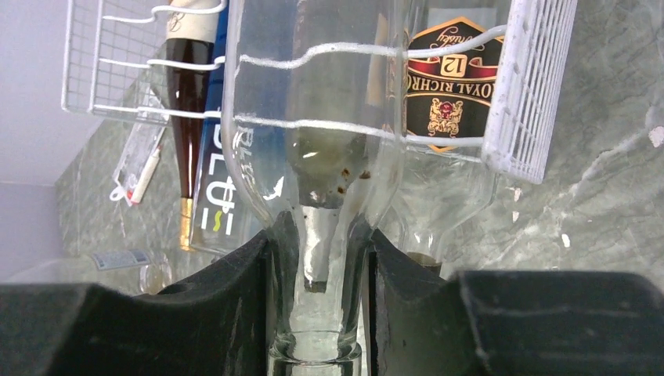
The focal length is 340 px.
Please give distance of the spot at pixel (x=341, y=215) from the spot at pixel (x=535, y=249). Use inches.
Around 6.8 in
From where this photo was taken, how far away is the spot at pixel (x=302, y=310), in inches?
Around 4.1 in
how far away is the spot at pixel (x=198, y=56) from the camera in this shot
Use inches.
Around 12.8 in
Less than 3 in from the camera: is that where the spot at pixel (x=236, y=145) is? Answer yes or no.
No
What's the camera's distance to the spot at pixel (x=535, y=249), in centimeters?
Around 21.9 cm
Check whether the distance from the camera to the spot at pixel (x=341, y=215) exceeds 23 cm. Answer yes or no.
No
